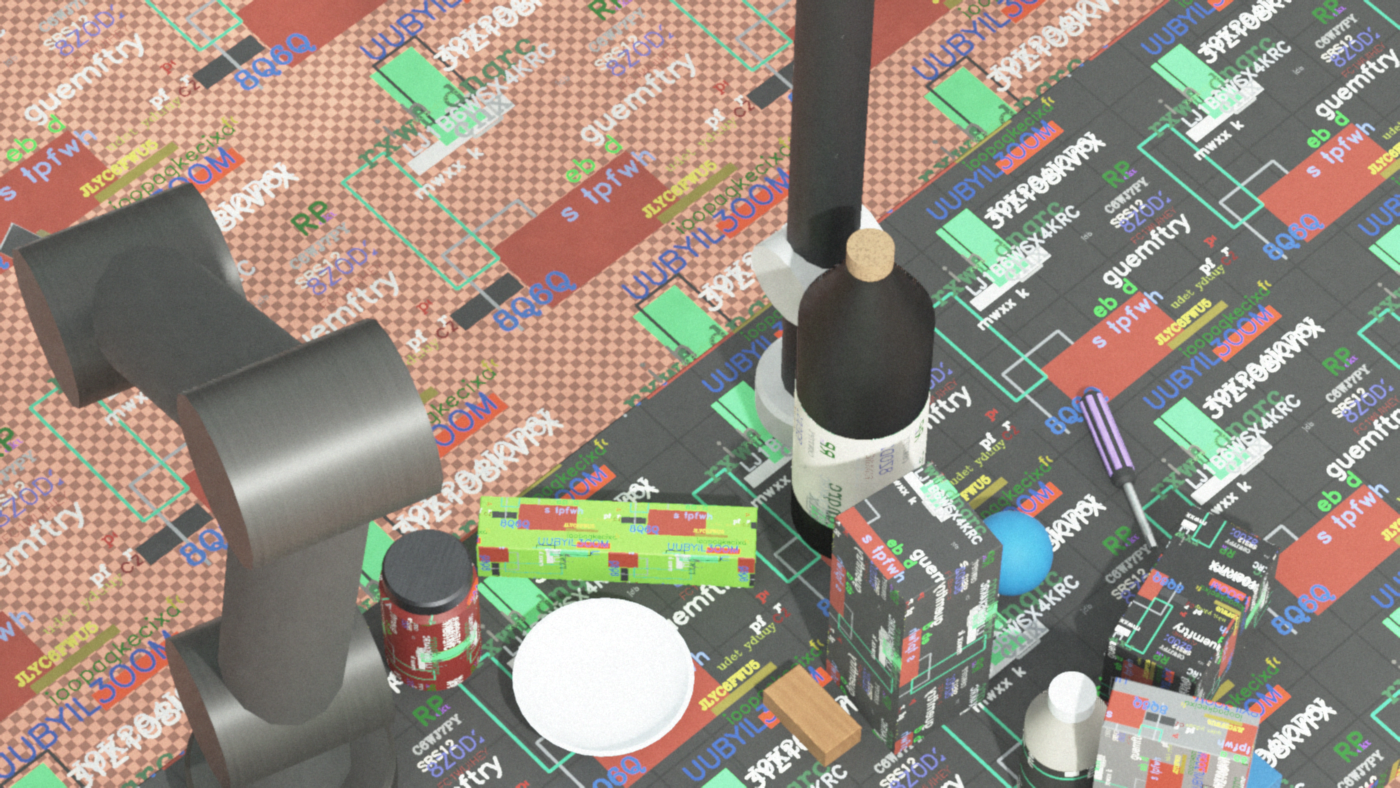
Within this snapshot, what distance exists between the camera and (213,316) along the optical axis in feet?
9.443

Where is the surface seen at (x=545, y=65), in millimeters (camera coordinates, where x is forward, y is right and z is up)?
(4772, -146, 310)

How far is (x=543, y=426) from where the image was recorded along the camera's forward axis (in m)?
4.553

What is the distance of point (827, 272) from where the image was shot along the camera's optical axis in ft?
10.567

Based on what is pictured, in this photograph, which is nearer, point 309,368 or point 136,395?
point 309,368

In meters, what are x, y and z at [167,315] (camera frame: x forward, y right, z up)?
(2.909, -0.306, 0.045)

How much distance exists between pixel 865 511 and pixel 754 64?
1.627 m

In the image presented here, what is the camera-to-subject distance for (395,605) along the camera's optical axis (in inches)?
128.83

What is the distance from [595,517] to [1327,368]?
525 mm

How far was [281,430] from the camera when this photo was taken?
272.0 centimetres

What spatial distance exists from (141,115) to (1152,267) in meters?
1.477

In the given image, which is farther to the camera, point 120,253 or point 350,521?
point 120,253

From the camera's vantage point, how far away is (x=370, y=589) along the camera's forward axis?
4459mm

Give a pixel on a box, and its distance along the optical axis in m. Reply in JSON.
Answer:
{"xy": [912, 606], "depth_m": 3.168}

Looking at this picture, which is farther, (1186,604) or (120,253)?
(1186,604)

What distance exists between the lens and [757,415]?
11.376 feet

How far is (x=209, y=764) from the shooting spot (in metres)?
3.217

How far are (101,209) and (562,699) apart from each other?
4.806ft
